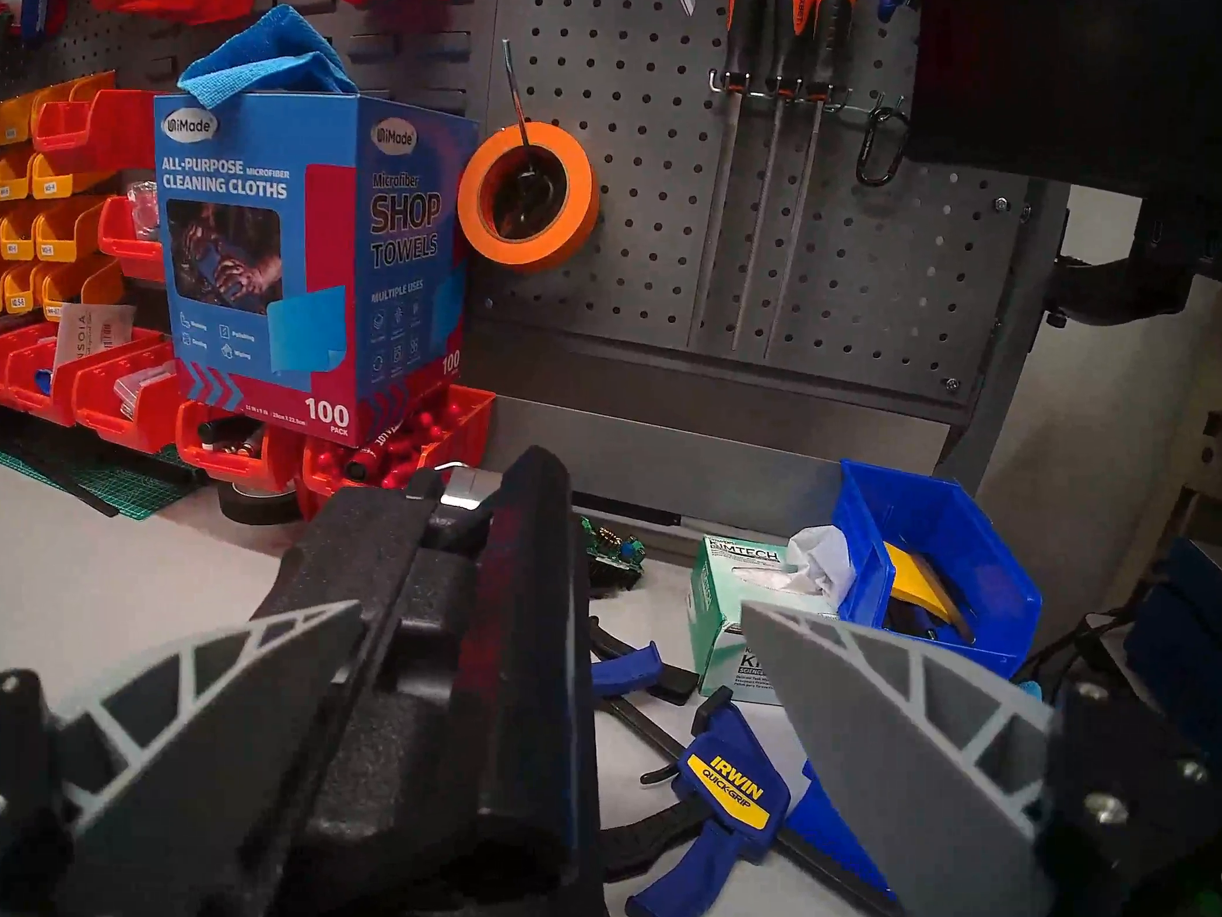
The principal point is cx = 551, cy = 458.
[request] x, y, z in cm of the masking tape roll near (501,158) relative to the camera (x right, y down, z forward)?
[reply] (-4.1, -24.7, 45.4)
